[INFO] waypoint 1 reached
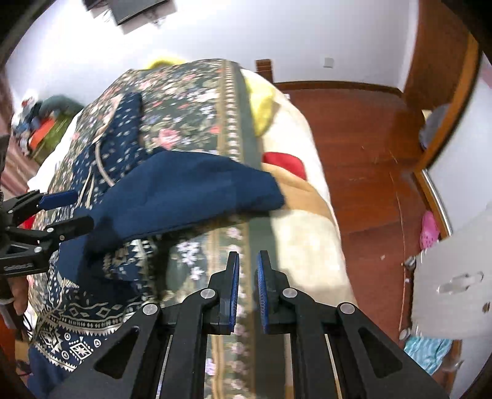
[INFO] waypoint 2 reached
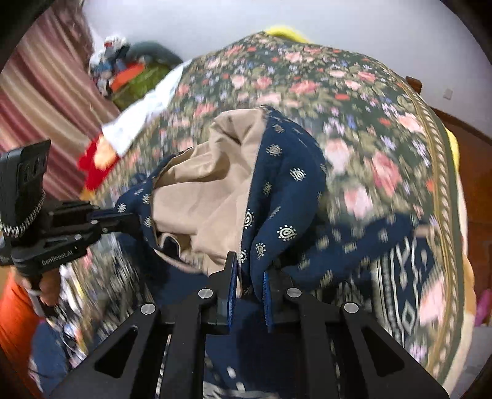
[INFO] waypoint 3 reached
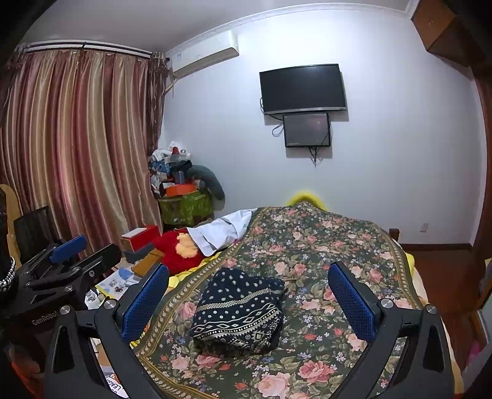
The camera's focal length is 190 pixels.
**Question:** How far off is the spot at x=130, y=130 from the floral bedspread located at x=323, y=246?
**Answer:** roughly 203.7 centimetres

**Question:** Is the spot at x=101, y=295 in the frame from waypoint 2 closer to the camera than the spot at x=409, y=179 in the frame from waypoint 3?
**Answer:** yes

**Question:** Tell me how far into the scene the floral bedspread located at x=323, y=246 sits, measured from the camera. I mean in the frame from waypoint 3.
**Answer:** roughly 69.1 centimetres

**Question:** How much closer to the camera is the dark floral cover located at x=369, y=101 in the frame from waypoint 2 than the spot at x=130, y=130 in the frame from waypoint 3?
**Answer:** 134.4 centimetres

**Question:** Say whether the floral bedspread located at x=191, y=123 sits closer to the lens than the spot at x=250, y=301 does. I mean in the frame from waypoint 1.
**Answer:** no

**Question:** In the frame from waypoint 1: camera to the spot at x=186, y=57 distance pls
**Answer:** roughly 99.8 centimetres

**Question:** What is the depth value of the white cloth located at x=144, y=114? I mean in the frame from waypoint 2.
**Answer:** roughly 53.0 centimetres

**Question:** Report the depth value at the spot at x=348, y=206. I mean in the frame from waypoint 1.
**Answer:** roughly 80.0 centimetres

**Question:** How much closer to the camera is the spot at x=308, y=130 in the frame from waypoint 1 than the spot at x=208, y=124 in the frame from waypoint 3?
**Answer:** 146.0 centimetres

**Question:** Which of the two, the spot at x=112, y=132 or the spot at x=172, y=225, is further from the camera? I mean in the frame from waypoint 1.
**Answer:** the spot at x=112, y=132

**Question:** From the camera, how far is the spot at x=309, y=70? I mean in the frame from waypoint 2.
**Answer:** roughly 35.2 centimetres

